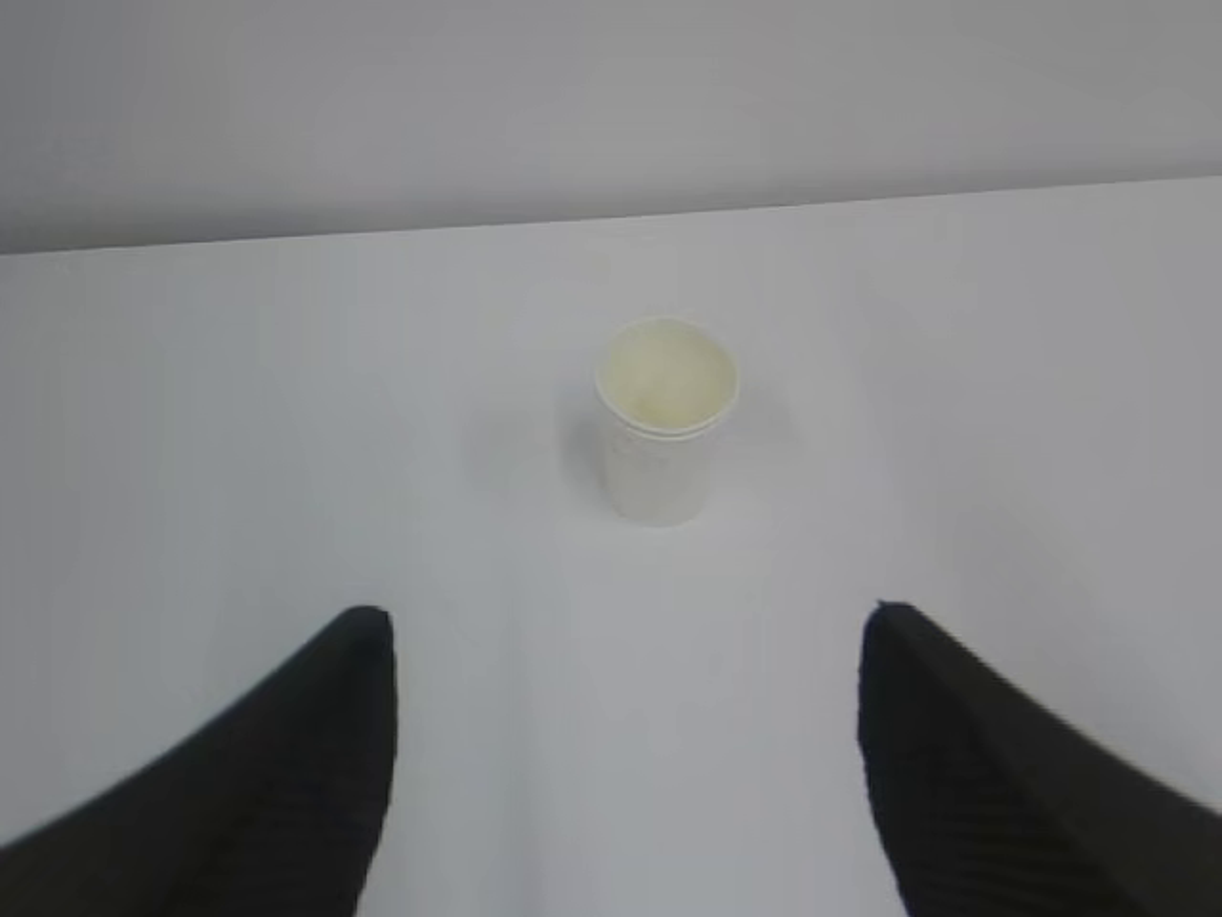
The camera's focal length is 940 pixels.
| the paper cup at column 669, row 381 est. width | 2.1 inches |
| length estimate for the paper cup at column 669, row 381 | 4.1 inches |
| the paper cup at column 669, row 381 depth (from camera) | 18.7 inches |
